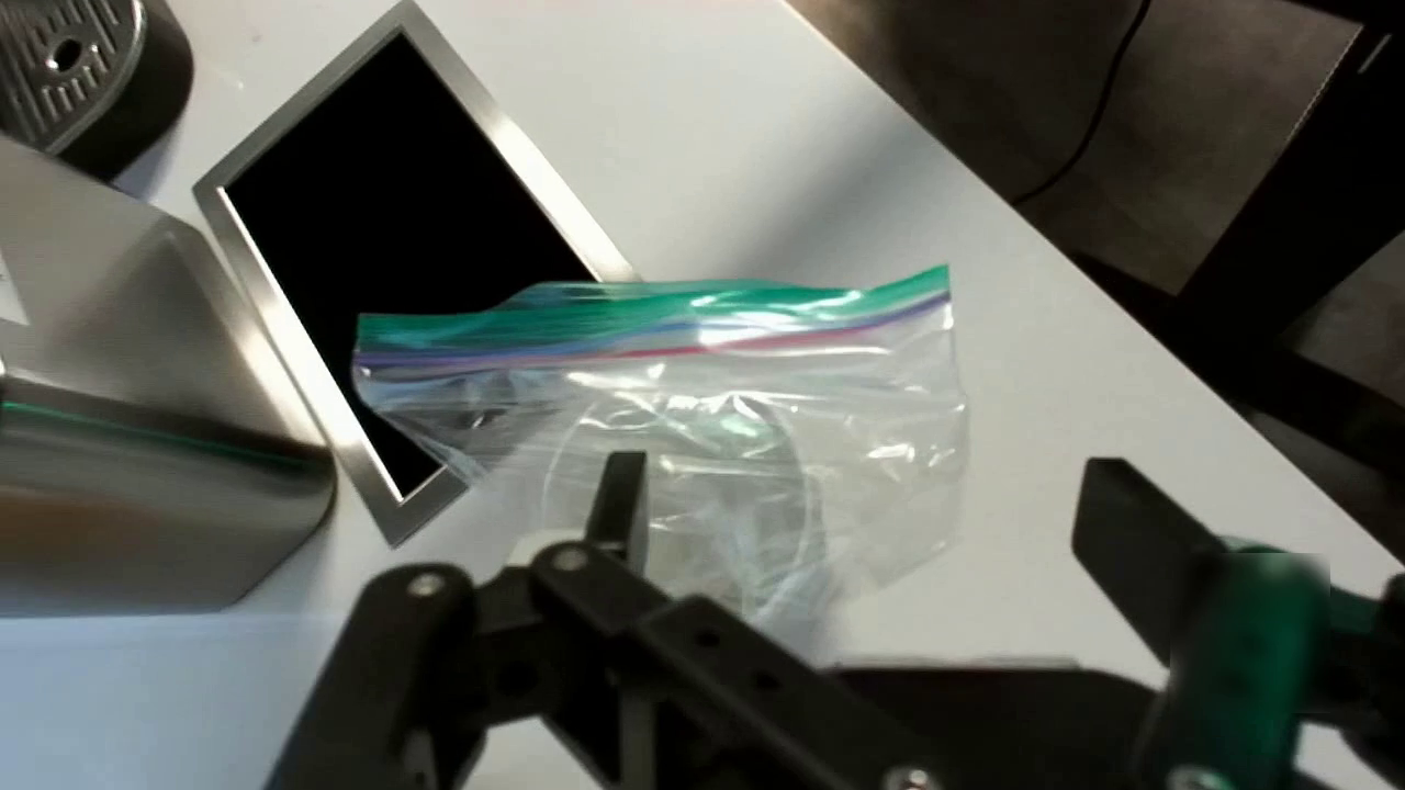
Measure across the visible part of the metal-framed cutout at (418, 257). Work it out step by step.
True size ≈ 18.7 cm
Edge pixels: (287, 367), (542, 154)
Size in pixels = √((542 - 287)² + (367 - 154)²) = 332 px
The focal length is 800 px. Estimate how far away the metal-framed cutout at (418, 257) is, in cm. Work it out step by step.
Depth = focal length × true size / size in pixels = 800 × 18.7 / 332 = 45.1 cm
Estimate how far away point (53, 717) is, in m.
0.45
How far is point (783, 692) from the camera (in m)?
0.08
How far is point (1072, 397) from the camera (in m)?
0.34
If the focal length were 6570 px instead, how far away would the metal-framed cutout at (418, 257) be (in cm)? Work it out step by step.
Depth = focal length × true size / size in pixels = 6570 × 18.7 / 332 = 370.1 cm
